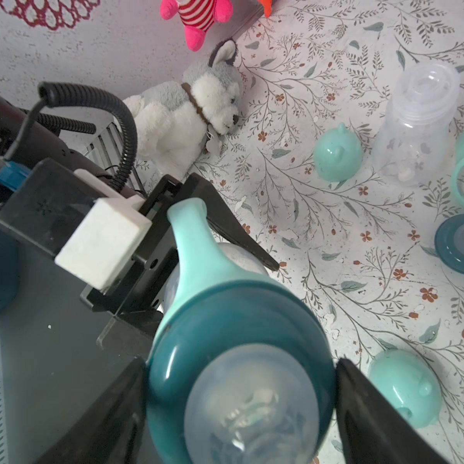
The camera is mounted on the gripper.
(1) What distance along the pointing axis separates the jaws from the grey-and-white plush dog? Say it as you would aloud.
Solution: Sixteen inches.
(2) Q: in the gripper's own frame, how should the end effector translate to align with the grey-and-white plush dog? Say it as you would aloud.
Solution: Four inches left, two inches up.
